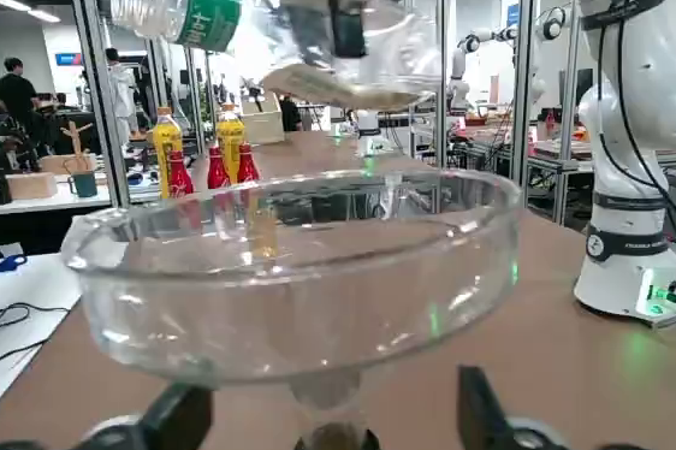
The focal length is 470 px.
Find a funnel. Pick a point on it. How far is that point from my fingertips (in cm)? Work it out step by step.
Where the fingertips would meet: at (337, 375), depth: about 15.6 cm
Funnel: at (301, 279), depth: about 8.8 cm
Forward = object depth - fingertip depth = 8.8 - 15.6 = -6.8 cm
Right of the fingertips: about -0.3 cm
Down from the fingertips: about -4.0 cm
Straight-line distance = sqrt(forward^2 + right^2 + down^2) = sqrt((-6.8)^2 + (-0.3)^2 + (-4.0)^2) = 7.9 cm
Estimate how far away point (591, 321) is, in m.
0.778
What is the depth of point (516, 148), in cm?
158.0
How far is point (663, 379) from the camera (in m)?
0.625
